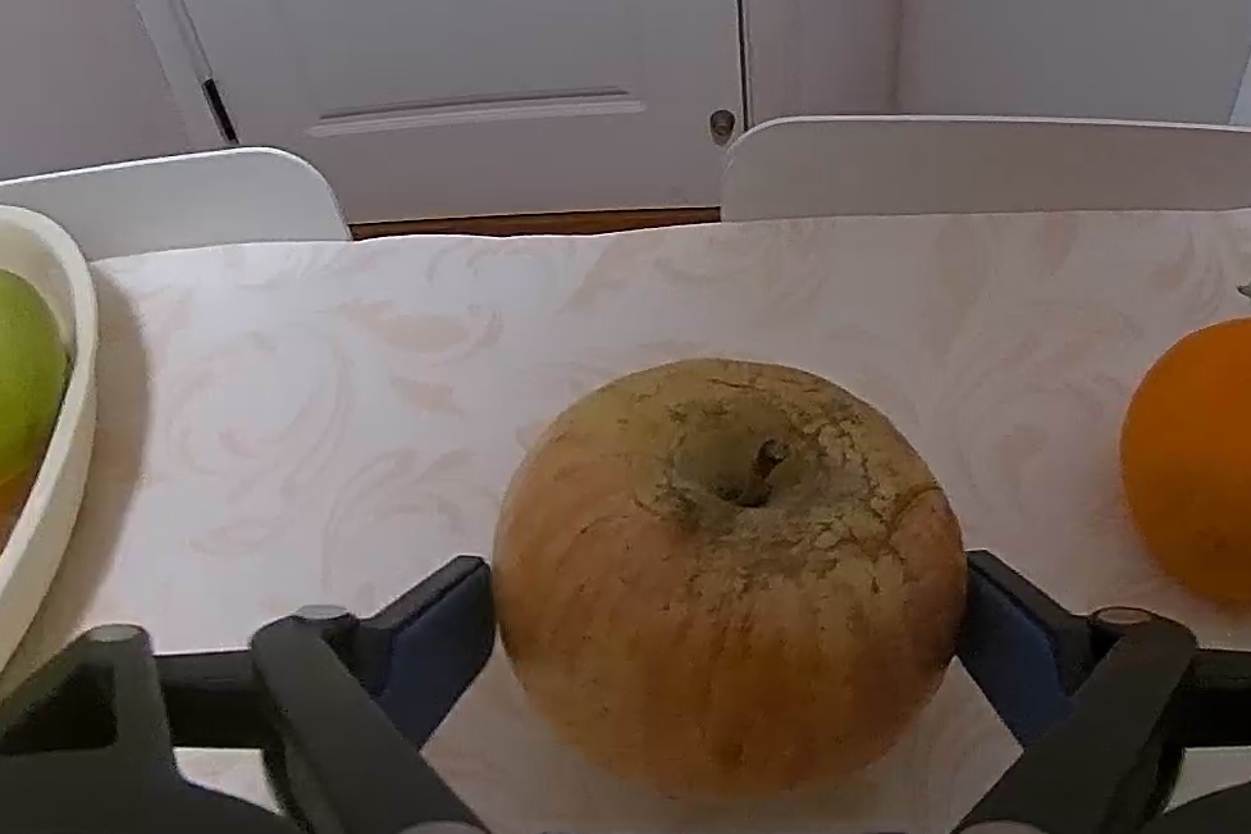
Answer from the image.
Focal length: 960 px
**To slide the white bowl at (40, 482) away from the centre of the photo, which side of it should I push, right or left?
A. left
B. right**
B. right

**To drag the white bowl at (40, 482) away from the centre of the photo, which way should it be pulled, right or left?
A. left
B. right**
A. left

